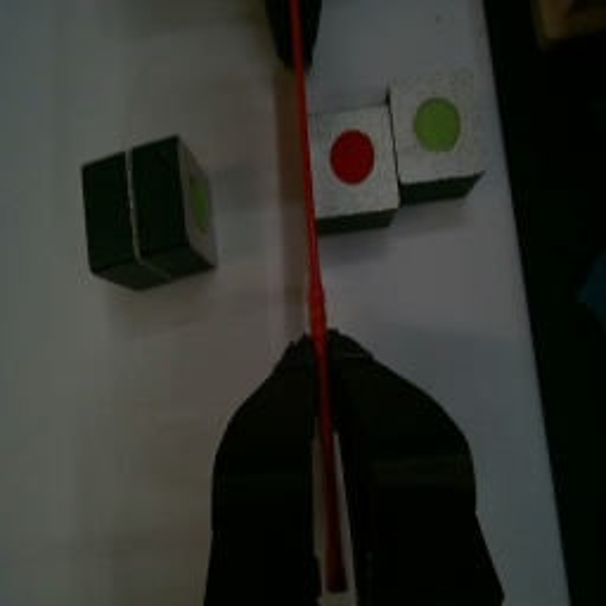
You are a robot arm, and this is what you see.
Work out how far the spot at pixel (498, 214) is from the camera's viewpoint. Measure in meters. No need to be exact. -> Roughly 0.17m
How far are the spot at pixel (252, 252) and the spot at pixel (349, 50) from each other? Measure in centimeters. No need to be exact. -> Roughly 9cm
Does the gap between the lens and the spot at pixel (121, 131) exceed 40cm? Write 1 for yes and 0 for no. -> 0
